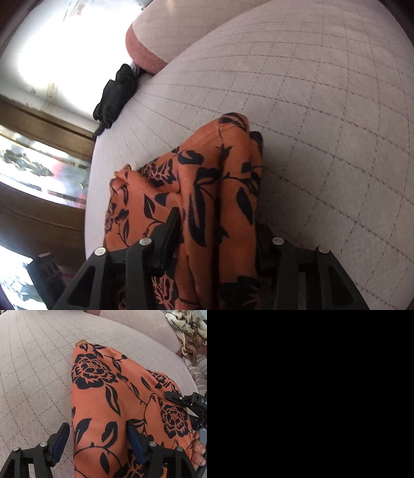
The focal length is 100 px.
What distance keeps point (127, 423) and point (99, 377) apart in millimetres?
62

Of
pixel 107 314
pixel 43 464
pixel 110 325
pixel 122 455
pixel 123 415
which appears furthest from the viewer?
pixel 107 314

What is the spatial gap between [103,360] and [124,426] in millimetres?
106

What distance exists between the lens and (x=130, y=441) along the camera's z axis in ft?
0.296

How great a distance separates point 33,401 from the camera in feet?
0.406

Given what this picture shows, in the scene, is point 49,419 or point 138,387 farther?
point 138,387

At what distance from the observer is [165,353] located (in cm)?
43.7

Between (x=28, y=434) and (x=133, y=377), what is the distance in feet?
0.615

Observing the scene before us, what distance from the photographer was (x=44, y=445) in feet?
0.209

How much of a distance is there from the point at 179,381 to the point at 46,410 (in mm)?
495

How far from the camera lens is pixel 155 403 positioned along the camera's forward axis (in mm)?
151

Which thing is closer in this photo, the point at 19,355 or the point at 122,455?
the point at 122,455

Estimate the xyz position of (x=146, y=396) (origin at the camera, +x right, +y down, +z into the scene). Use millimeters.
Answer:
(71, 3, 153)

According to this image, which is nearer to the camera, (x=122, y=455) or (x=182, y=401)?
(x=122, y=455)

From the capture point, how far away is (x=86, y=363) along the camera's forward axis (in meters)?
0.133

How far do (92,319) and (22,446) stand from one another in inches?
18.24

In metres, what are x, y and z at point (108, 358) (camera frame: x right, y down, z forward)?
(0.008, -0.060, 0.163)

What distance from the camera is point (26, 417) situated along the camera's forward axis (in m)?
0.109

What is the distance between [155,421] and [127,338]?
32.5cm

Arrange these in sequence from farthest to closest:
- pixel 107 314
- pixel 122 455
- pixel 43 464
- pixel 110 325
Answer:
pixel 107 314 > pixel 110 325 > pixel 122 455 > pixel 43 464

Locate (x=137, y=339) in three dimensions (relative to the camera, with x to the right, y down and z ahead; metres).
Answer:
(0.149, -0.230, 0.368)

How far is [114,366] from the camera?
161 mm

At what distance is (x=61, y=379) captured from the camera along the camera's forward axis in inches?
6.31
